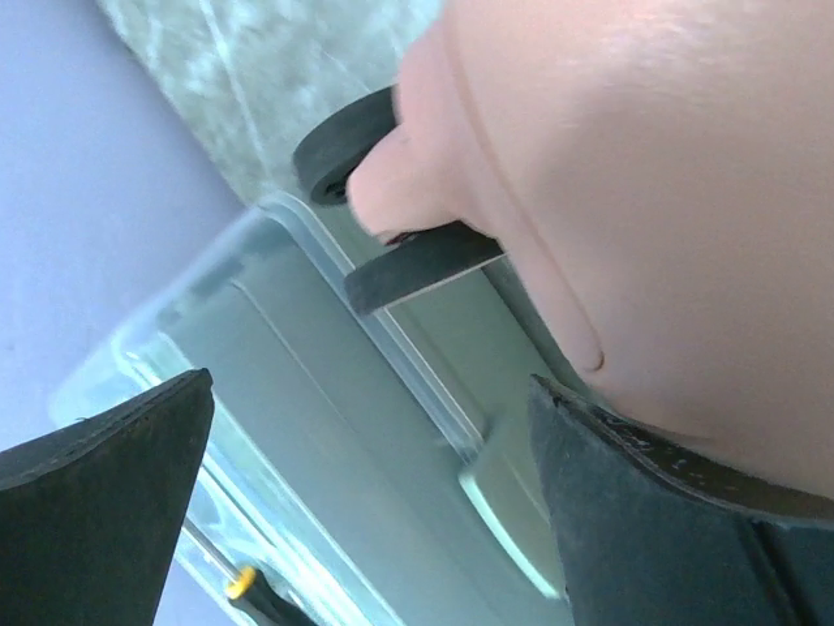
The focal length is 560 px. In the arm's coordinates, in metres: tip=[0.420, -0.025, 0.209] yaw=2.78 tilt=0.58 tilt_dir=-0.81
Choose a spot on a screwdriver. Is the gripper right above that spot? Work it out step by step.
Screwdriver: pixel (252, 596)
Spot straight below the gripper: (583, 145)
Offset right in the image ≈ -0.070 m
Offset up in the image ≈ -0.182 m
Image right, in the arm's axes = (cos(yaw), sin(yaw)) = (cos(2.78), sin(2.78)) = (-0.935, 0.354)
Image up, in the arm's axes = (-sin(yaw), cos(yaw)) = (-0.354, -0.935)
Move = offset right × image right + offset up × image up = -0.070 × (-0.935, 0.354) + (-0.182) × (-0.354, -0.935) = (0.130, 0.145) m
Goal = tip + move = (0.420, -0.025) + (0.130, 0.145) = (0.550, 0.120) m
Distance to move = √(0.130² + 0.145²) = 0.195 m
Lined up (within 0.02 m)? 0.195 ≥ 0.02, so no
